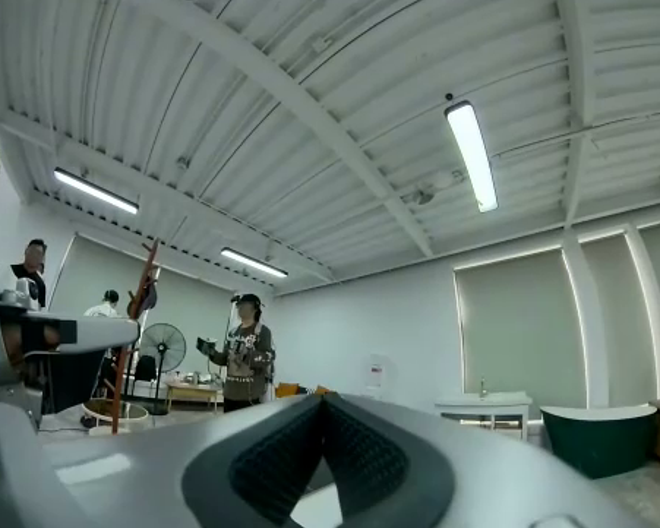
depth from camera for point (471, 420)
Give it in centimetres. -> 200.9 centimetres, roughly.
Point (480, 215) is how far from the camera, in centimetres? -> Estimated at 244.3 centimetres.
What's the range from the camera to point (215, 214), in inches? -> Roughly 104.5 inches from the viewpoint.
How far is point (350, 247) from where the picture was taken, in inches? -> 134.2 inches from the camera.
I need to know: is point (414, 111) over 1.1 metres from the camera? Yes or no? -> yes
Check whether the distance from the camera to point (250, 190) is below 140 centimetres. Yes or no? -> no
